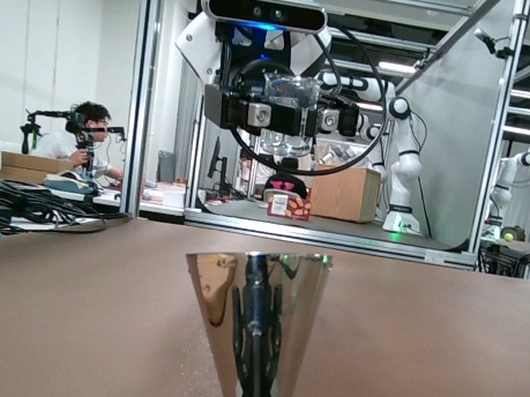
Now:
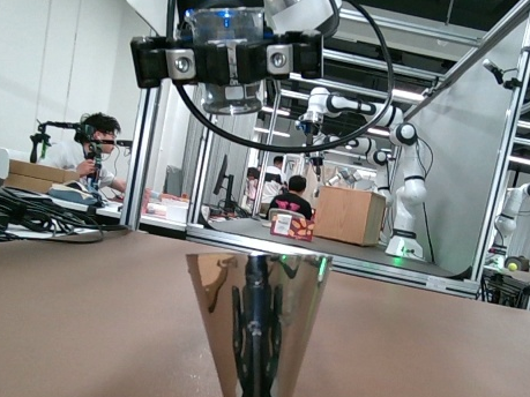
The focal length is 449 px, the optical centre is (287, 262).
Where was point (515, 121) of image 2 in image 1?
[508, 91]
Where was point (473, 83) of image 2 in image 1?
[465, 54]
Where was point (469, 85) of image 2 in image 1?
[461, 56]
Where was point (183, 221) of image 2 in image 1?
[180, 205]
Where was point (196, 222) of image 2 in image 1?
[194, 206]
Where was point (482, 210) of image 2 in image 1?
[477, 182]
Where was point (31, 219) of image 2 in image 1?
[33, 211]
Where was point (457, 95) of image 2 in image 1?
[449, 66]
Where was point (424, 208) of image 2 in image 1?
[419, 182]
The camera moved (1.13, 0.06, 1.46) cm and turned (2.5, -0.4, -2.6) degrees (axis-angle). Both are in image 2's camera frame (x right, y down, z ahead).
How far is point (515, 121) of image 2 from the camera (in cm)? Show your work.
In image 1: (508, 91)
Lens distortion: small
Corrected for the turn = (508, 91) rotated by (-2.5, 0.4, 2.6) degrees = (516, 123)
Shift in y = 123 − 121 = 2 px, too small to triangulate
Estimated depth ≈ 171.3 cm
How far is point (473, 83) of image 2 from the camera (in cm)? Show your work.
In image 1: (465, 54)
Lens distortion: small
Corrected for the turn = (465, 54) rotated by (-2.5, 0.4, 2.6) degrees = (474, 85)
Shift in y = 85 − 83 = 2 px, too small to triangulate
Estimated depth ≈ 230.2 cm
